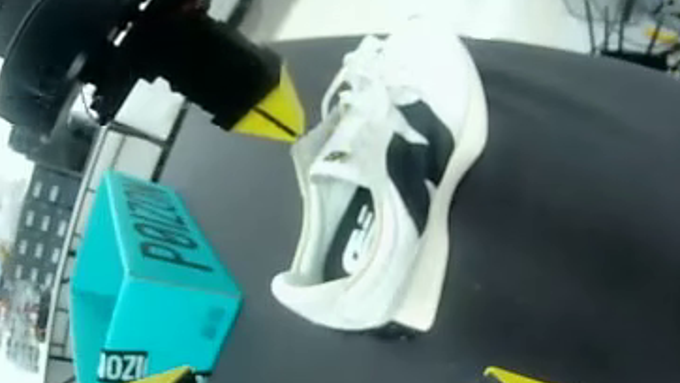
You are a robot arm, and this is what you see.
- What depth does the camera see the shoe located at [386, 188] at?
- I'd say 26.3 centimeters.
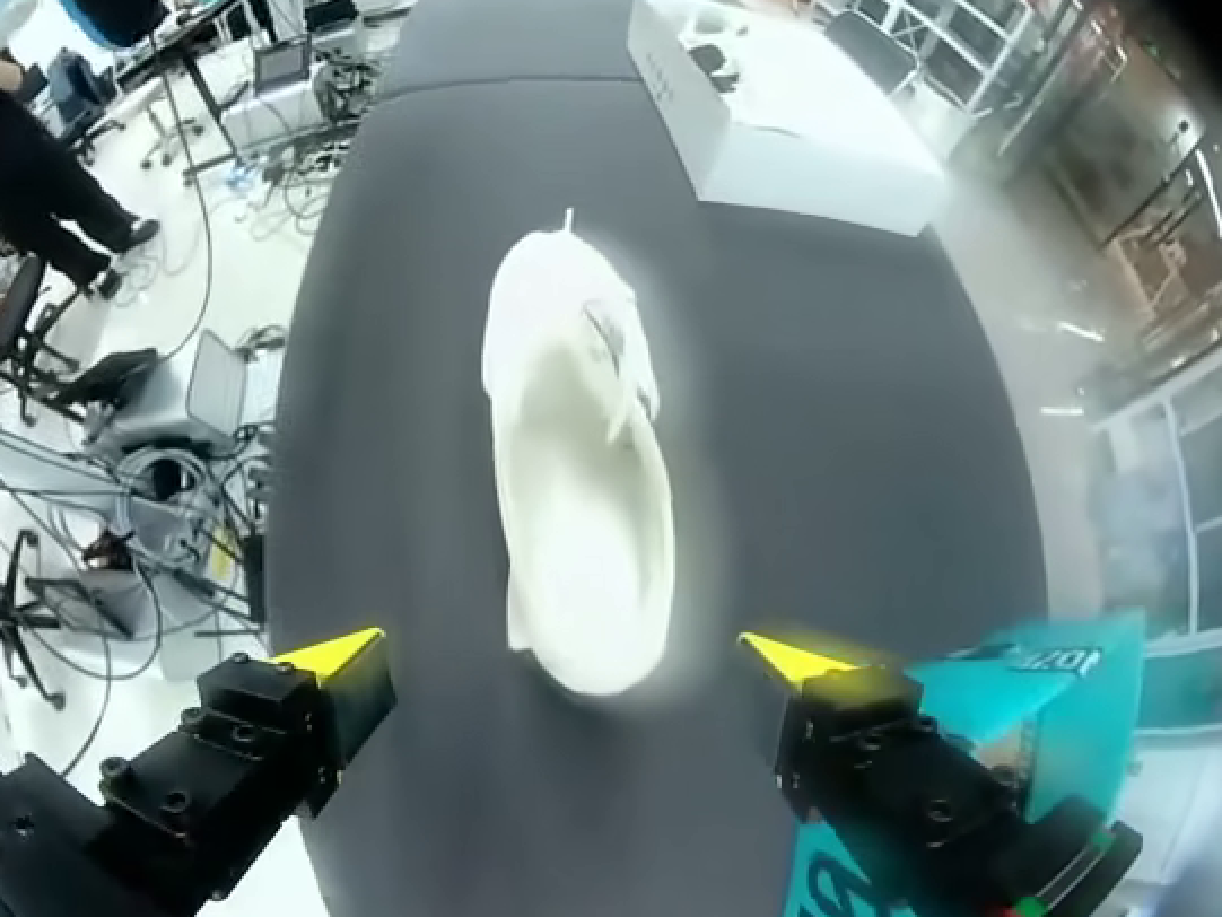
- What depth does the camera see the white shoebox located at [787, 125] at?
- I'd say 29.3 centimeters.
